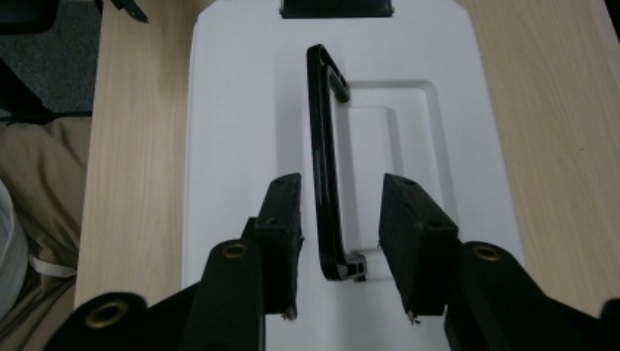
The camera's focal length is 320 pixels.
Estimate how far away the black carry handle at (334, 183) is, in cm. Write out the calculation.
True span ≈ 10.6 cm
Endpoints: (321, 44), (344, 280)
Span in pixels = √((344 − 321)² + (280 − 44)²) = 237 px
Depth = focal length × true span ÷ span in pixels = 320 × 10.6 ÷ 237 = 14.3 cm
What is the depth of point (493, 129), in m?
0.184
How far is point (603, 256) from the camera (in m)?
0.315
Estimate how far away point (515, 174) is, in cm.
33.3
